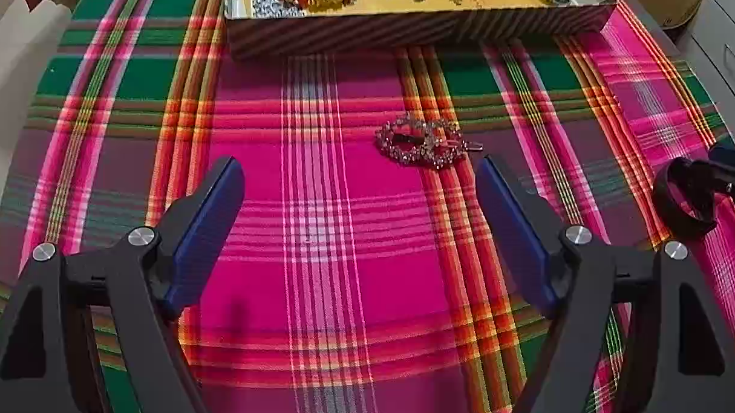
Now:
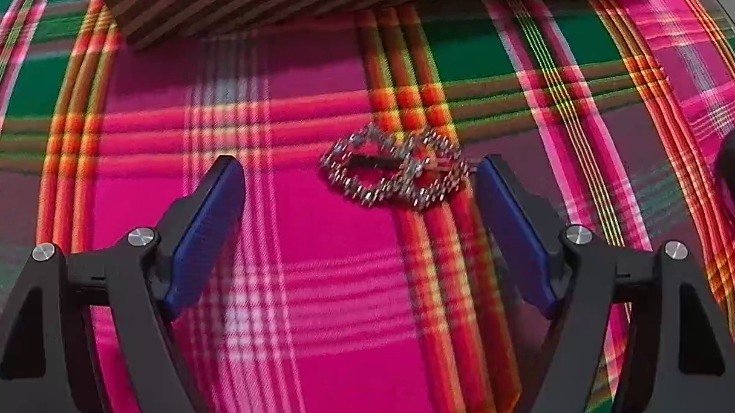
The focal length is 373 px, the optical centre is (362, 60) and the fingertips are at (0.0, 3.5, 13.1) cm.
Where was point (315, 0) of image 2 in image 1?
[367, 38]
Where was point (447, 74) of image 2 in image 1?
[454, 91]
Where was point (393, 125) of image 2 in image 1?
[419, 119]
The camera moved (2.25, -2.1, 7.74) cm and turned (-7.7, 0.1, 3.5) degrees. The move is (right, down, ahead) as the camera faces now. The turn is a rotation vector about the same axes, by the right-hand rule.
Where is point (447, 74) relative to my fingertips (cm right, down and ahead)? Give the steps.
In image 1: (454, 91)
Lens distortion: small
Corrected for the turn = (454, 91) rotated by (7.7, -0.1, -3.5) degrees = (453, 35)
Disparity in y = 35 - 74 = -39 px
Pixels from centre = 35 - 60 = -25 px
Depth = (focal length · move down - pixels from centre · move ahead) / disparity = (373 · (-2.1) - (-25) · 7.74) / (-39) = (-783.3 - (-193.5)) / (-39) = -589.8 / (-39) = 15.1 cm
Right of the camera = (x - centre x) · depth / focal length = (447 - 362) · 15.1 / 373 = 3.4 cm
Down from the camera = (y - centre y) · depth / focal length = (74 - 60) · 15.1 / 373 = 0.6 cm
From the fingertips = (right, down, depth) - fingertips = (3.4, 0.6, 15.1) - (0.0, 3.5, 13.1) = (3.4, -2.9, 2.0) cm
Would the fingertips close on that exact spot? no
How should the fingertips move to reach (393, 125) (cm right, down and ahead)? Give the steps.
In image 1: (419, 119)
Lens distortion: small
Corrected for the turn = (419, 119) rotated by (7.7, -0.1, -3.5) degrees = (420, 65)
Disparity in y = 65 - 125 = -60 px
Pixels from centre = 65 - 60 = 5 px
Depth = (focal length · move down - pixels from centre · move ahead) / disparity = (373 · (-2.1) - 5 · 7.74) / (-60) = (-783.3 - 38.7) / (-60) = -822 / (-60) = 13.7 cm
Right of the camera = (x - centre x) · depth / focal length = (393 - 362) · 13.7 / 373 = 1.1 cm
Down from the camera = (y - centre y) · depth / focal length = (125 - 60) · 13.7 / 373 = 2.4 cm
From the fingertips = (right, down, depth) - fingertips = (1.1, 2.4, 13.7) - (0.0, 3.5, 13.1) = (1.1, -1.1, 0.6) cm
Would the fingertips close on that exact spot? maybe
